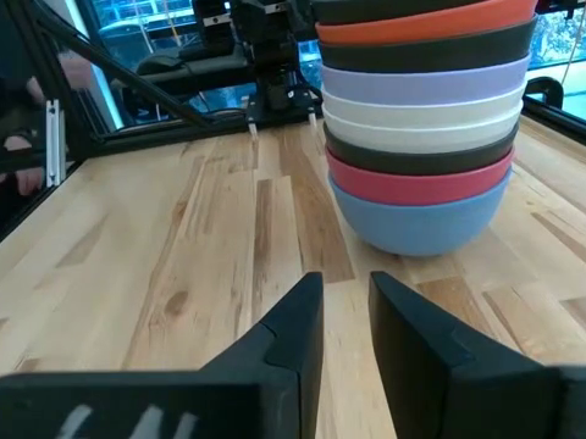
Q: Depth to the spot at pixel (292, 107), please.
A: ~70.8 centimeters
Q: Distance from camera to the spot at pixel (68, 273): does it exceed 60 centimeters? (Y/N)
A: N
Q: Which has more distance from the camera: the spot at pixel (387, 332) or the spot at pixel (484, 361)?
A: the spot at pixel (387, 332)
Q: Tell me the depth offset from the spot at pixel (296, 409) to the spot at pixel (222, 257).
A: ~33.3 centimeters
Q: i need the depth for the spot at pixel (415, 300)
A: ~8.4 centimeters
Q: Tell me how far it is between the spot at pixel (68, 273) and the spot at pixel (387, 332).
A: ~40.8 centimeters
